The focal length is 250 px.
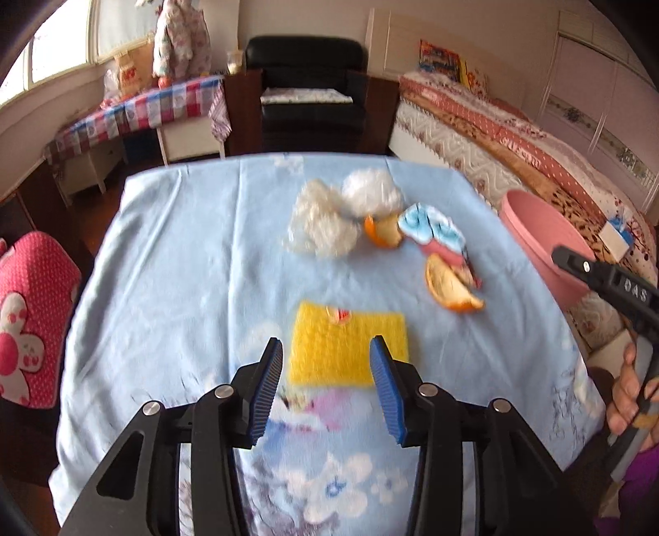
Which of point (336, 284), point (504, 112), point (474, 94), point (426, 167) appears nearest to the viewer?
point (336, 284)

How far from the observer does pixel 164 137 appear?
3.452 ft

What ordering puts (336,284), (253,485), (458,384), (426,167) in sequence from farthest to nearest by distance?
(426,167) > (336,284) > (458,384) > (253,485)

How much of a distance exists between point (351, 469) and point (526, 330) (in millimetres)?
211

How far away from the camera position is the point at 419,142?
3.533 feet

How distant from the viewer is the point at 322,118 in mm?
1123

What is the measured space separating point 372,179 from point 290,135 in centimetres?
117.1

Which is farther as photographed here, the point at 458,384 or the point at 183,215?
the point at 183,215

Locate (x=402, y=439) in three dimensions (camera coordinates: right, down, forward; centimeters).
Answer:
(2.2, 4.8, 6.3)

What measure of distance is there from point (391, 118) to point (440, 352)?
1.44m

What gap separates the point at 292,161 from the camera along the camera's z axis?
31.9 cm

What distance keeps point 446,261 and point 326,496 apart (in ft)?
0.70

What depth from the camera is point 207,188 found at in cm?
27.9

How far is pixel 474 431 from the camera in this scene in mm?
60

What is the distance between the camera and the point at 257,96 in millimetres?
974

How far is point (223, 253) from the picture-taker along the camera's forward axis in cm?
22.3

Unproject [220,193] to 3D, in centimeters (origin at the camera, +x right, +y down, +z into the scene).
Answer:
(-13.0, -10.5, 27.6)

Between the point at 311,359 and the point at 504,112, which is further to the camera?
the point at 504,112

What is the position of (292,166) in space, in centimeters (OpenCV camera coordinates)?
(-4.8, -15.2, 31.4)

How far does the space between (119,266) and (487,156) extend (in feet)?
3.38

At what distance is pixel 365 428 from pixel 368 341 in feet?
0.20

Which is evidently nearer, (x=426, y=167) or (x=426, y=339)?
(x=426, y=339)

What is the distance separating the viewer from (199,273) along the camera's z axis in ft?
0.68
